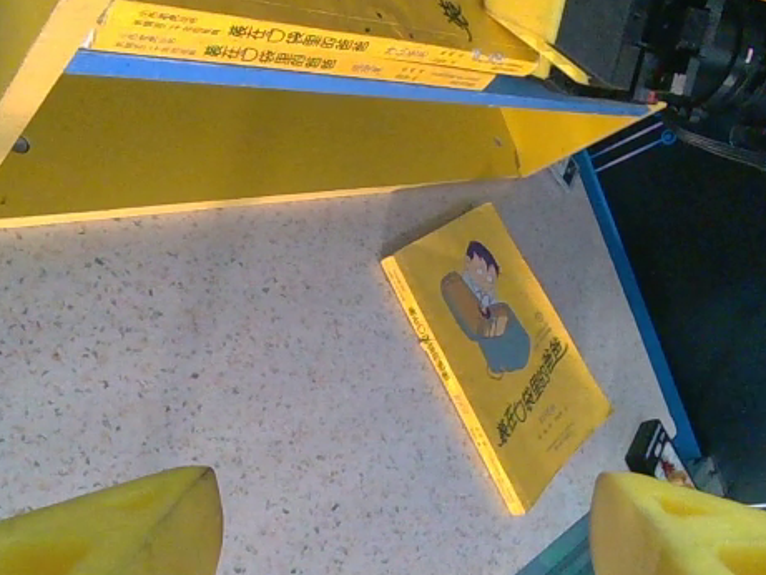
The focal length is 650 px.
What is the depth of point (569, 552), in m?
0.509
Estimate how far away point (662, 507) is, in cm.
7.6
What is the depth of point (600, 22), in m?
0.280
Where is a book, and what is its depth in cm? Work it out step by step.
Pixel: (530, 401)
Opposite edges: (438, 230), (563, 464)
Size in pixels = √((563 − 438)² + (464 − 230)²) = 265 px
Physical size ≈ 20.9 cm
Distance from the camera = focal length × physical size ÷ size in pixels = 650 × 20.9 ÷ 265 = 51.3 cm
